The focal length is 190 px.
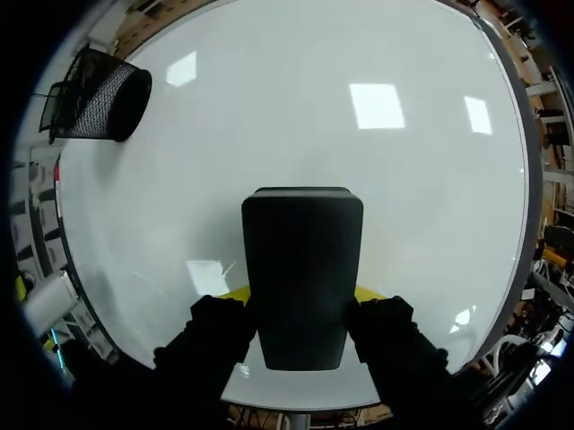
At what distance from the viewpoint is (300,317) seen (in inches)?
3.37

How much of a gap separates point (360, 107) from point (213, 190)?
0.16 metres

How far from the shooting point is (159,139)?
0.16 m

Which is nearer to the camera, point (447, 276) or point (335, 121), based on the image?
point (335, 121)

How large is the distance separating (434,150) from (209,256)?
0.877 feet

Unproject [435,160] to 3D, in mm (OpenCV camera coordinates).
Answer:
(144, -57, 155)

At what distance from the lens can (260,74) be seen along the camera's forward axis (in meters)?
0.15

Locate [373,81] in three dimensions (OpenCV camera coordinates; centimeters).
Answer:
(7.6, -13.6, 14.5)

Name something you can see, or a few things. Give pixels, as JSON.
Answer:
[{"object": "cup", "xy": [97, 94]}]

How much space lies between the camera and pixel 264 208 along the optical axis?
0.08 meters

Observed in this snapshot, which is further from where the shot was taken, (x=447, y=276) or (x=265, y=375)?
(x=265, y=375)

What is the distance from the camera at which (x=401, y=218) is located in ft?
0.55

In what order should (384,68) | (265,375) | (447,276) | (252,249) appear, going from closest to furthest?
(252,249)
(384,68)
(447,276)
(265,375)

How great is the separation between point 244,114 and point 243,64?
0.06 meters

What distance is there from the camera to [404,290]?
18.3cm

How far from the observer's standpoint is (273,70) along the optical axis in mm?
147

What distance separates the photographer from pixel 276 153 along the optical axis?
164 millimetres

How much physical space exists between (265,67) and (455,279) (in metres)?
0.34
